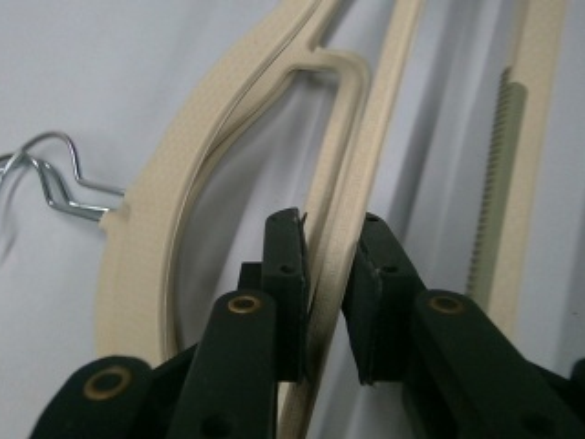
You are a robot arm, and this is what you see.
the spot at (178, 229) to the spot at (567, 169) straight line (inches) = 5
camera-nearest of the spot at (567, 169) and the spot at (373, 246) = spot at (373, 246)
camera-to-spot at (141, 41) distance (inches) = 7
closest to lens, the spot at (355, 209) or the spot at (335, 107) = spot at (355, 209)
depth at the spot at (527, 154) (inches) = 5
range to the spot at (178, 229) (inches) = 4
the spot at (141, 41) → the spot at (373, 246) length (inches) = 6
